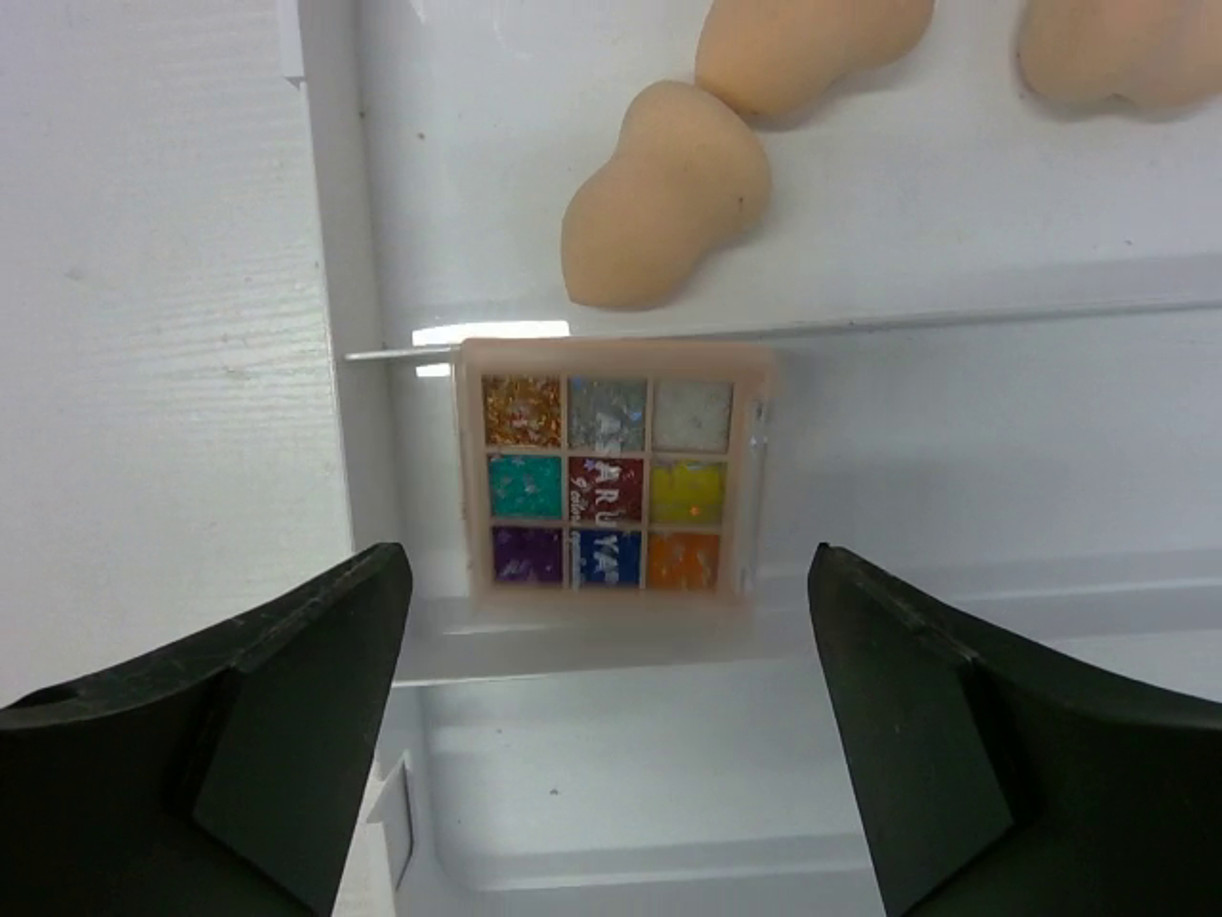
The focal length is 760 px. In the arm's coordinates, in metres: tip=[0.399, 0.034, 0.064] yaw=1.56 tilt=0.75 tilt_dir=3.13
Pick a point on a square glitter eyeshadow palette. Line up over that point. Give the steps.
Square glitter eyeshadow palette: pixel (613, 453)
Going straight down, the gripper lands at: (606, 523)
Offset right in the image ≈ 0.002 m
Offset up in the image ≈ 0.017 m
Image right, in the arm's axes = (cos(yaw), sin(yaw)) = (cos(1.56), sin(1.56)) = (0.011, 1.000)
Image up, in the arm's axes = (-sin(yaw), cos(yaw)) = (-1.000, 0.011)
Move = offset right · image right + offset up · image up = 0.002 · (0.011, 1.000) + 0.017 · (-1.000, 0.011) = (-0.017, 0.002) m
Target = tip + move = (0.399, 0.034) + (-0.017, 0.002) = (0.382, 0.036) m
Length of the move = √((-0.017)² + 0.002²) = 0.017 m
Lined up before the move (within 0.02 m)? 0.017 < 0.02, so yes
